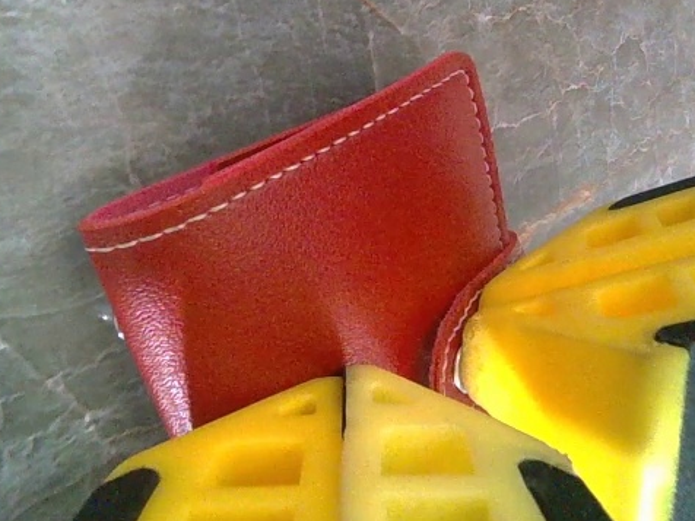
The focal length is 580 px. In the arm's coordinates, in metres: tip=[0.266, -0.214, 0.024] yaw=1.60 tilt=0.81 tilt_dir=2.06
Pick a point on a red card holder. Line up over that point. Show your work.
Red card holder: pixel (314, 253)
Spot straight below the gripper: (293, 366)
Offset right in the picture ≈ -0.005 m, after correcting for the viewing angle (in raw pixels, the point is right of the landing spot)
Offset up in the picture ≈ 0.025 m
Picture right, in the arm's axes = (cos(yaw), sin(yaw)) = (cos(1.60), sin(1.60)) = (-0.029, 1.000)
Picture up, in the arm's axes = (-sin(yaw), cos(yaw)) = (-1.000, -0.029)
Move = offset right × picture right + offset up × picture up = -0.005 × (-0.029, 1.000) + 0.025 × (-1.000, -0.029) = (-0.025, -0.006) m
New position = tip + move = (0.266, -0.214) + (-0.025, -0.006) = (0.241, -0.220) m
Distance to move = √((-0.025)² + (-0.006)²) = 0.026 m
Lined up already (within 0.02 m)? 0.026 ≥ 0.02, so no
